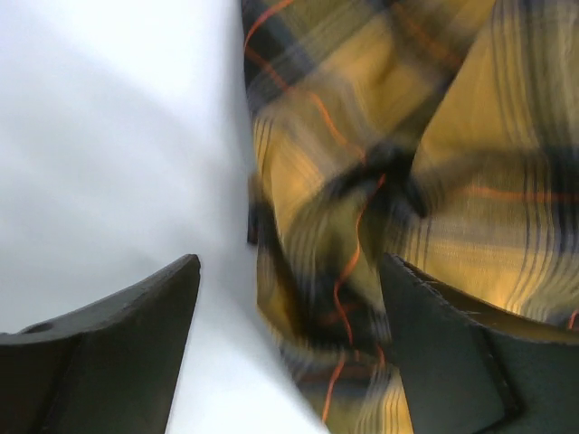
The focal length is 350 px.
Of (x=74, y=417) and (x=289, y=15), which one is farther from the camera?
(x=289, y=15)

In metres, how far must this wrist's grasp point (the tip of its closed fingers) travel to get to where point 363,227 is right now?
0.051

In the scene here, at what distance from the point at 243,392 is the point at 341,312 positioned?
0.079 metres

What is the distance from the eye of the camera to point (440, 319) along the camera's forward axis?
0.087 metres

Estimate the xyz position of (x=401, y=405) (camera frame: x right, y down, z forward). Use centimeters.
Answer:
(5.6, 9.9, 18.1)

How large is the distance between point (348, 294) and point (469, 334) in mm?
104

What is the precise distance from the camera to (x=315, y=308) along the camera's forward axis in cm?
18.0

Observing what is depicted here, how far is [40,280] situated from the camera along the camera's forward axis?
170mm

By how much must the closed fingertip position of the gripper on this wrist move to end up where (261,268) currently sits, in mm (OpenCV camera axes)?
(-15, 9, 30)

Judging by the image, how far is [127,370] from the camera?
0.081m

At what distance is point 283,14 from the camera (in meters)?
0.182

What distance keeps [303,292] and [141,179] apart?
0.339 ft

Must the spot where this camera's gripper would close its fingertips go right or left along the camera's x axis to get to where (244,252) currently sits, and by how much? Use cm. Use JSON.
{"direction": "left", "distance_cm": 2.6}

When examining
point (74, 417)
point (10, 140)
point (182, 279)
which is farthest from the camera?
point (10, 140)

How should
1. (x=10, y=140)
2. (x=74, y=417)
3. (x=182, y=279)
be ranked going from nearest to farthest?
1. (x=74, y=417)
2. (x=182, y=279)
3. (x=10, y=140)

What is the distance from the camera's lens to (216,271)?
0.640 feet

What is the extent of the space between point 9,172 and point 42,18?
77mm

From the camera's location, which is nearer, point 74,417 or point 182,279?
point 74,417

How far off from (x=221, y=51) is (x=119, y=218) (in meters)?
0.106

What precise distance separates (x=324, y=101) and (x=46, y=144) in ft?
0.462

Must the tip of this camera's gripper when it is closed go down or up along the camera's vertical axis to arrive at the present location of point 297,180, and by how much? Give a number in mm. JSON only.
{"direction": "up", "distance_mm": 35}

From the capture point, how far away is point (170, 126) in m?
0.187

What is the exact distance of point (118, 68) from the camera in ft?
0.589

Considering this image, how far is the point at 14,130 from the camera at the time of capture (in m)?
0.167

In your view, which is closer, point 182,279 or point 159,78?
point 182,279

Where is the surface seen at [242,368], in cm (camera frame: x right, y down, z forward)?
(-3.0, 8.7, 20.0)

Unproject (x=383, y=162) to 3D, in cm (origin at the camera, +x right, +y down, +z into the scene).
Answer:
(4.8, -2.9, 18.8)
